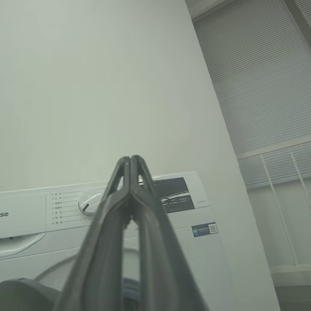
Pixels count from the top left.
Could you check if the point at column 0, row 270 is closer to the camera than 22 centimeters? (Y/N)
N
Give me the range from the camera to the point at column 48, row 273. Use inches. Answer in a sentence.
The z-distance from the camera to the point at column 48, row 273 is 16.1 inches.
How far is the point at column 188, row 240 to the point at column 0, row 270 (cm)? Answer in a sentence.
Measured point to point, the point at column 188, row 240 and the point at column 0, row 270 are 40.4 centimeters apart.
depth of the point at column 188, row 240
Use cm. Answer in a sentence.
Looking through the camera, the point at column 188, row 240 is about 52.9 centimeters away.
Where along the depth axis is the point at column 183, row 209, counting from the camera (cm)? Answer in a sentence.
The range from the camera to the point at column 183, row 209 is 55.3 centimeters.
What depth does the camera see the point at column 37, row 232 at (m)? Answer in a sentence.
From the viewpoint of this photo, the point at column 37, row 232 is 0.415 meters away.
